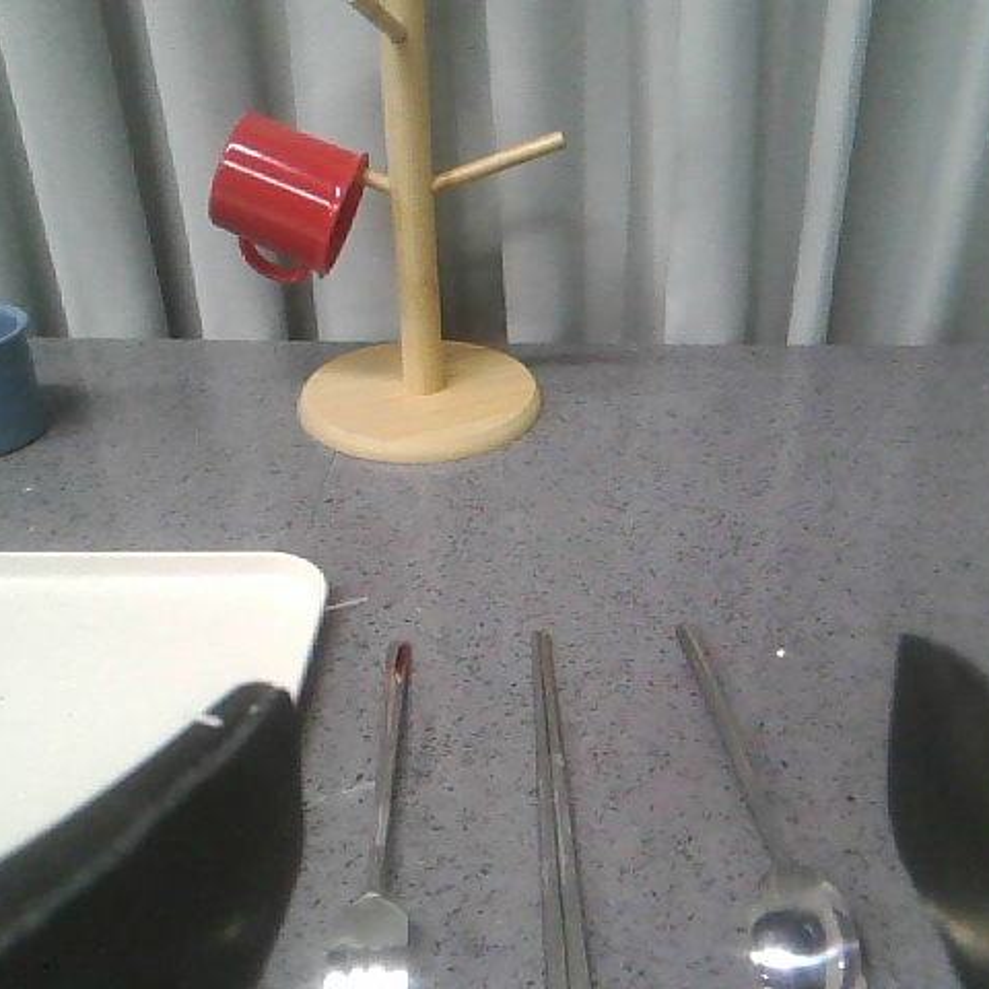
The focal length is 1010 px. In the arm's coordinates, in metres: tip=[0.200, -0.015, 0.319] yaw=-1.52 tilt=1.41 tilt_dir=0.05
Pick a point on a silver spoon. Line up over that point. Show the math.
Silver spoon: pixel (369, 942)
Going straight down, the gripper lands: below the image
Gap right in the image ≈ -0.079 m
Gap up in the image ≈ 0.123 m
Image right, in the arm's axes = (cos(yaw), sin(yaw)) = (cos(-1.52), sin(-1.52)) = (0.051, -0.999)
Image up, in the arm's axes = (-sin(yaw), cos(yaw)) = (0.999, 0.051)
Move = gap right * image right + gap up * image up = -0.079 * (0.051, -0.999) + 0.123 * (0.999, 0.051) = (0.119, 0.085) m
Target = tip + move = (0.200, -0.015) + (0.119, 0.085) = (0.319, 0.070) m
Length of the move = sqrt(0.119^2 + 0.085^2) = 0.146 m
Lined up before moving (within 0.02 m)? 0.146 >= 0.02, so no
